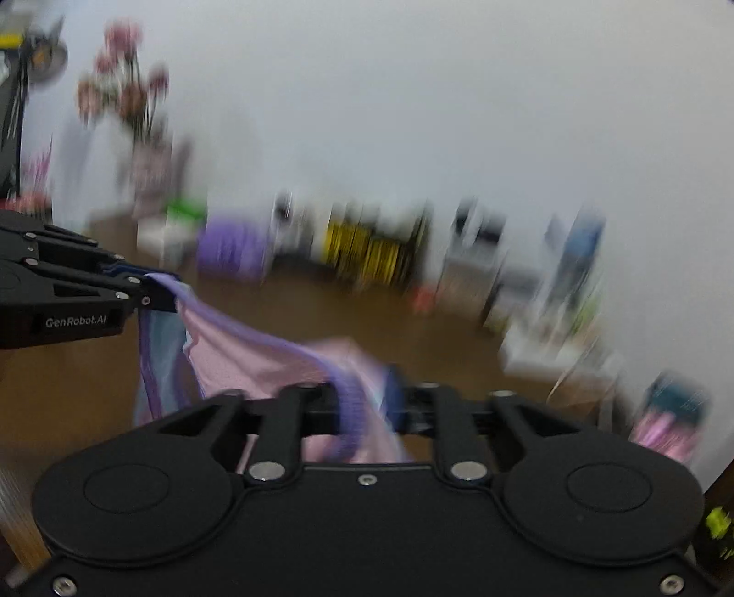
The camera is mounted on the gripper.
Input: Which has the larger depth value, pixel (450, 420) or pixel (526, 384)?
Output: Pixel (526, 384).
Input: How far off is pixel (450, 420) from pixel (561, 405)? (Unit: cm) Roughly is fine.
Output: 43 centimeters.
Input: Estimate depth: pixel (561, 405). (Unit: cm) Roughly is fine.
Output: 41 centimeters.
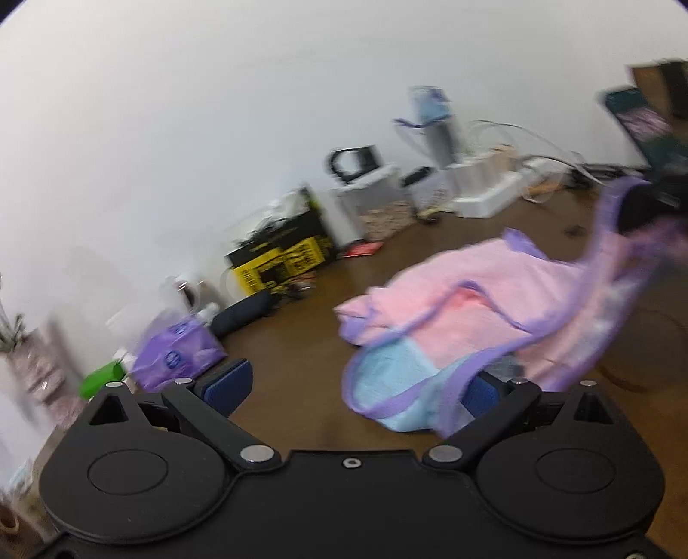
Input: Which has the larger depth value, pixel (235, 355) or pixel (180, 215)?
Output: Pixel (180, 215).
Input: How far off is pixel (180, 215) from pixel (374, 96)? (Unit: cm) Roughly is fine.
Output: 47 centimeters.
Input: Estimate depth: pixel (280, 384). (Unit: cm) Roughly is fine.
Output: 31 centimeters.
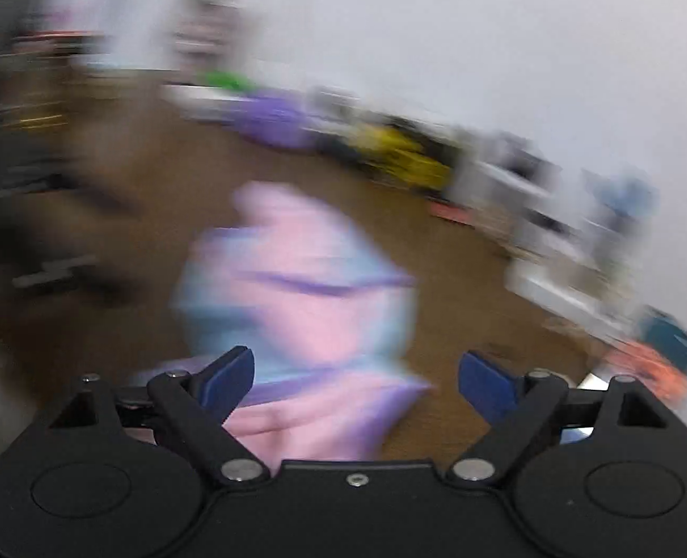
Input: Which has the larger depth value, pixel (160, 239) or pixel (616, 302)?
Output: Pixel (616, 302).
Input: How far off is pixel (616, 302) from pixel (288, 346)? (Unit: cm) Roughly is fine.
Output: 50 centimeters.
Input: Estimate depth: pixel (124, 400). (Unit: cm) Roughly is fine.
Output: 8 centimeters.
